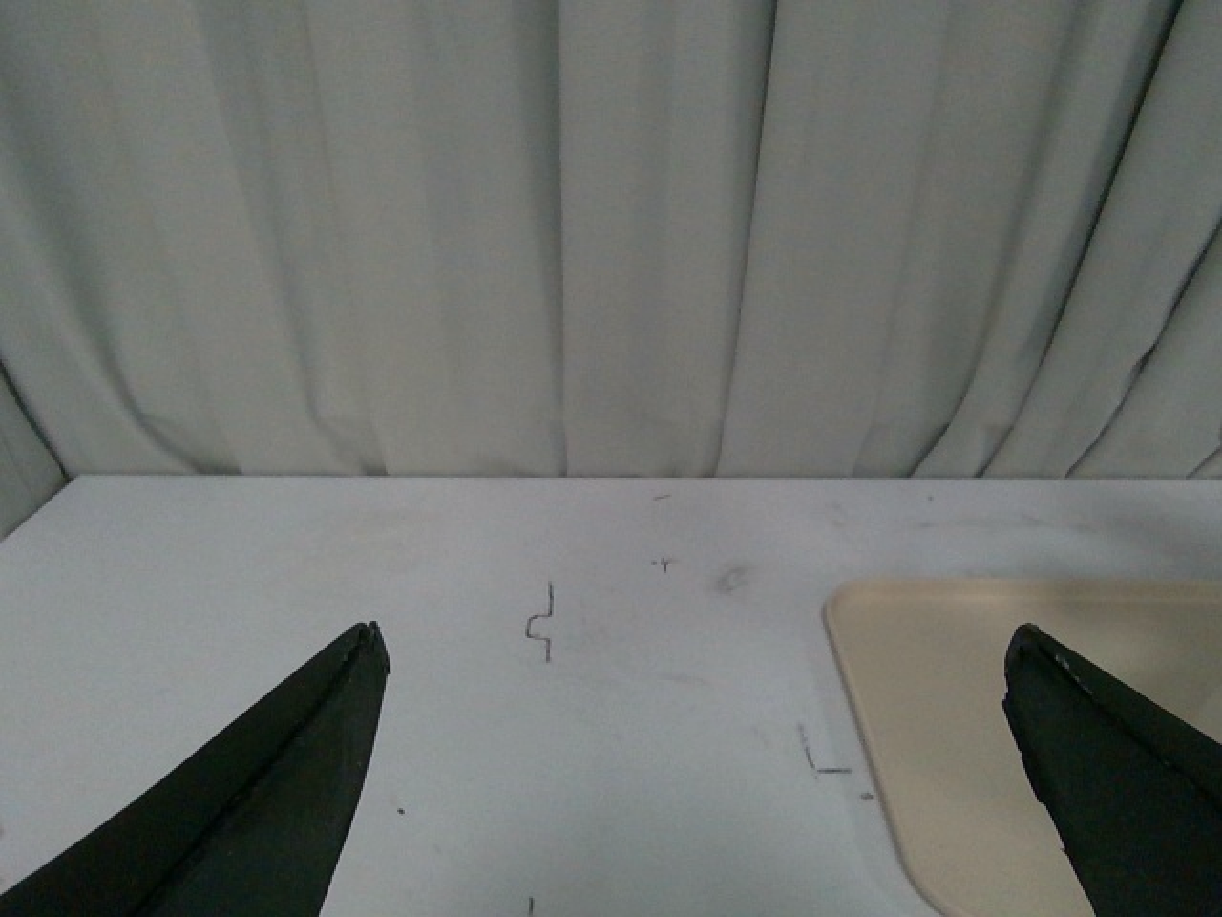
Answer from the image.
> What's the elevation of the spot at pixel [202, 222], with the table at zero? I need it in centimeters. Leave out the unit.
21.0
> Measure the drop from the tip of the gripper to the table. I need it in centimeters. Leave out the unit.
25.5
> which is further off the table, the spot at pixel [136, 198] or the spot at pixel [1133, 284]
spot at pixel [136, 198]
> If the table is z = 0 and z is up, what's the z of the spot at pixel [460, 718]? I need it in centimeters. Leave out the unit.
0.0
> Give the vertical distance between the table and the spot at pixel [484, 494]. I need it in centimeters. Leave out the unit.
0.0
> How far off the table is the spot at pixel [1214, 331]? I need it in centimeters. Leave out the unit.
13.7
